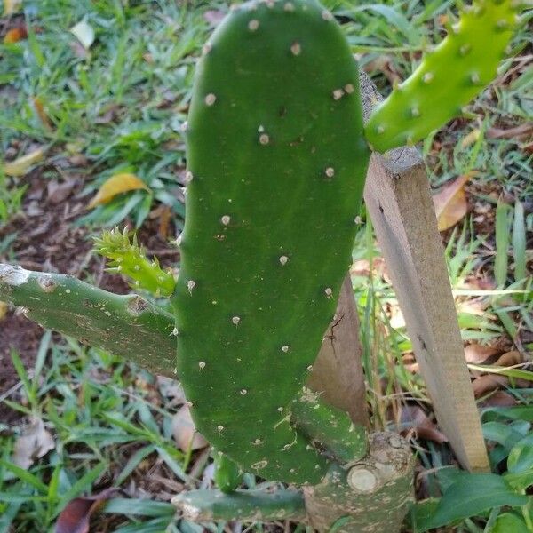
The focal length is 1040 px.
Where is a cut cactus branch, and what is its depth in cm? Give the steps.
Position in the image: (242, 505)
Opposite edges: (172, 503), (304, 506)
Span in pixels = √((304 − 172)² + (506 − 503)²) = 132 px
Actual span ≈ 12.2 cm
Distance from the camera = focal length × actual span ÷ span in pixels = 1040 × 12.2 ÷ 132 = 96.1 cm
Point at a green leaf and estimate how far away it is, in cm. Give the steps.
Position in the image: (473, 499)
Opposite edges: (417, 529), (509, 487)
Span in pixels = √((509 − 417)² + (529 − 487)²) = 101 px
Actual span ≈ 8.9 cm
Distance from the camera = focal length × actual span ÷ span in pixels = 1040 × 8.9 ÷ 101 = 91.6 cm
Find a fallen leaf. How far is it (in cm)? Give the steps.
Position in the image: (116, 188)
Opposite edges: (87, 205), (139, 178)
Span in pixels = √((139 − 87)² + (205 − 178)²) = 59 px
Actual span ≈ 7.9 cm
Distance from the camera = focal length × actual span ÷ span in pixels = 1040 × 7.9 ÷ 59 = 139.3 cm
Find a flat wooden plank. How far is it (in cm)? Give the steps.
Position in the image: (423, 290)
Opposite edges: (364, 77), (473, 469)
Span in pixels = √((473 − 364)² + (469 − 77)²) = 407 px
Actual span ≈ 33.2 cm
Distance from the camera = focal length × actual span ÷ span in pixels = 1040 × 33.2 ÷ 407 = 84.8 cm
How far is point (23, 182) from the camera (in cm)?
154.8
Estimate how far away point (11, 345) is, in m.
1.31
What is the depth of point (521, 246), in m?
1.16
